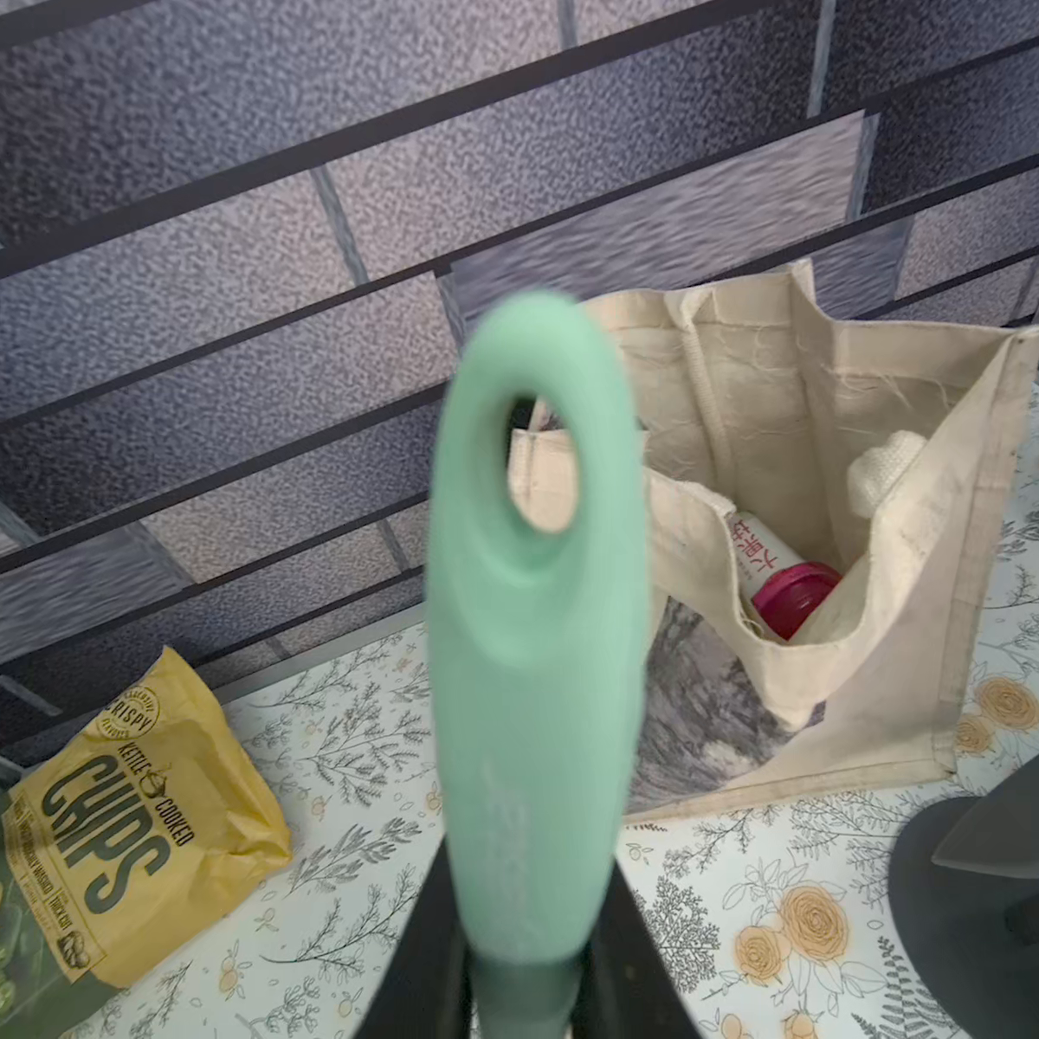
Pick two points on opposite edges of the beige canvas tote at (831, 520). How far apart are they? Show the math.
Actual span ~ 32.6 cm
Edges: (810, 269), (855, 787)
Apparent span = sqrt((855 - 810)**2 + (787 - 269)**2) = 520 px
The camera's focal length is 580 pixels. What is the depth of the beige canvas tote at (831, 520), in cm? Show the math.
Depth = focal length * actual span / apparent span = 580 * 32.6 / 520 = 36.4 cm
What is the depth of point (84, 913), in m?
0.39
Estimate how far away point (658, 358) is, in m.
0.45
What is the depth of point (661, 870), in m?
0.41
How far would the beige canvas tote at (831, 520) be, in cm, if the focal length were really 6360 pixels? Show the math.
Depth = focal length * actual span / apparent span = 6360 * 32.6 / 520 = 398.7 cm
